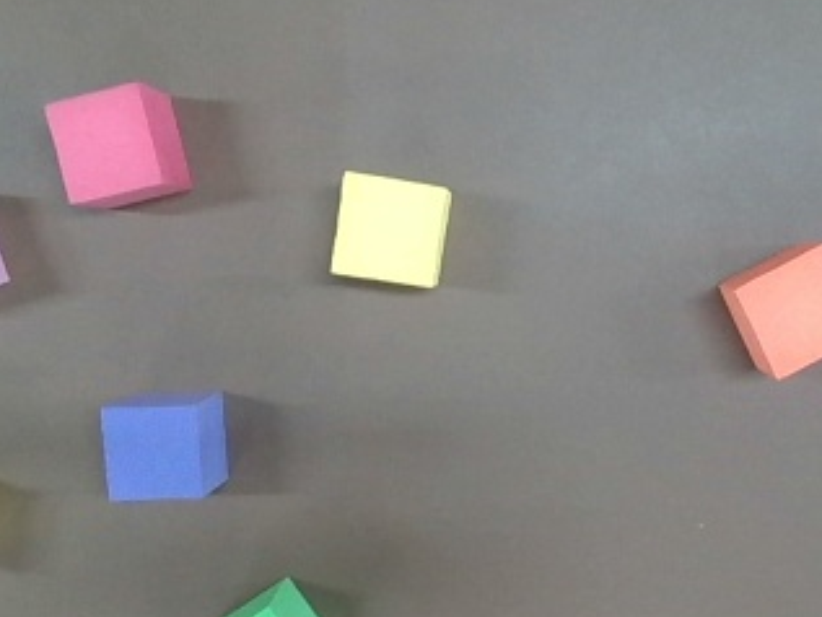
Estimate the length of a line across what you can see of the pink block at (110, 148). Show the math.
Real span ≈ 7.1 cm
Opposite edges: (60, 161), (178, 131)
Span in the image = √((178 − 60)² + (161 − 131)²) = 122 px
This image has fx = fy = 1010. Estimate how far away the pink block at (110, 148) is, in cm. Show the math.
Depth = focal length × real span ÷ span in the image = 1010 × 7.1 ÷ 122 = 58.8 cm
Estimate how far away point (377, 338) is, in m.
0.66
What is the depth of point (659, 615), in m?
0.69
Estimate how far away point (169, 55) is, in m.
0.64
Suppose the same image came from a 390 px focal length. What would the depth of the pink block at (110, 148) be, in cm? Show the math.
Depth = focal length × real span ÷ span in the image = 390 × 7.1 ÷ 122 = 22.7 cm
